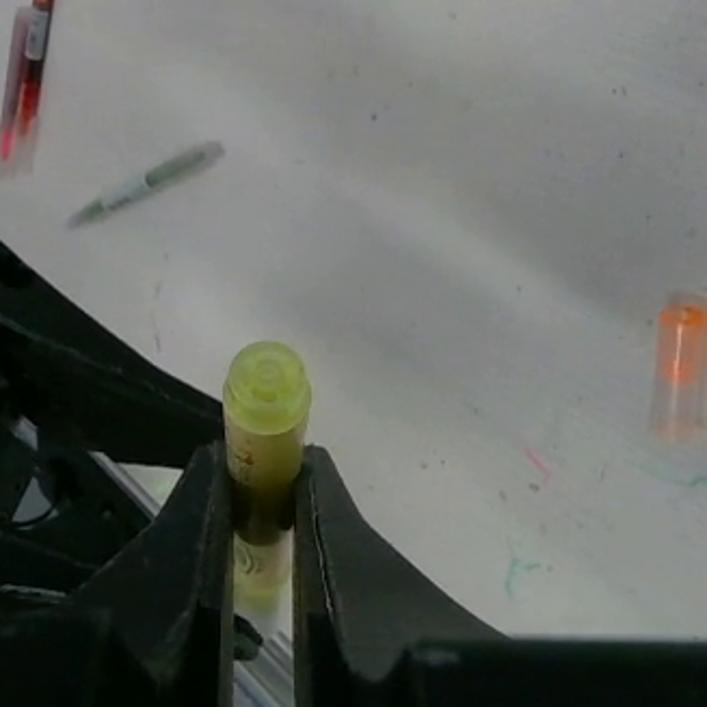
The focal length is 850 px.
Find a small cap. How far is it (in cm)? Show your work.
Position in the image: (264, 388)
Edges: (267, 342), (267, 433)
Size in pixels = 433 − 342 = 91 px
True size ≈ 1.2 cm
Distance from the camera = focal length × true size ÷ size in pixels = 850 × 1.2 ÷ 91 = 11.2 cm
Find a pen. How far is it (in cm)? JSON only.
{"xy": [202, 156], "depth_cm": 39.3}
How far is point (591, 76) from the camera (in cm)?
24.5
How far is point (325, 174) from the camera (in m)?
0.337
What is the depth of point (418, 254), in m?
0.312
